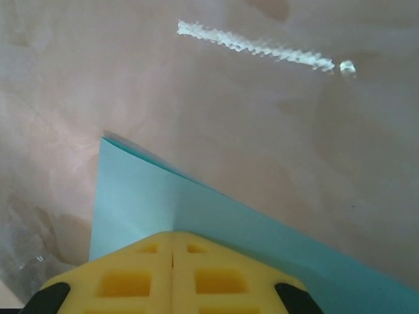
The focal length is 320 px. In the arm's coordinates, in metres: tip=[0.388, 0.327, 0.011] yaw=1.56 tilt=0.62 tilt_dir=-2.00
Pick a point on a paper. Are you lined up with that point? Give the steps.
Paper: pixel (149, 201)
Where the gripper would land if lowered straight down: (176, 246)
Error right in the image ≈ -0.009 m
Error up in the image ≈ 0.013 m
Image right, in the arm's axes = (cos(yaw), sin(yaw)) = (cos(1.56), sin(1.56)) = (0.011, 1.000)
Image up, in the arm's axes = (-sin(yaw), cos(yaw)) = (-1.000, 0.011)
Move = error right × image right + error up × image up = -0.009 × (0.011, 1.000) + 0.013 × (-1.000, 0.011) = (-0.013, -0.009) m
Goal = tip + move = (0.388, 0.327) + (-0.013, -0.009) = (0.375, 0.318) m
Length of the move = √((-0.013)² + (-0.009)²) = 0.016 m
Lined up (within 0.02 m)? 0.016 < 0.02, so yes
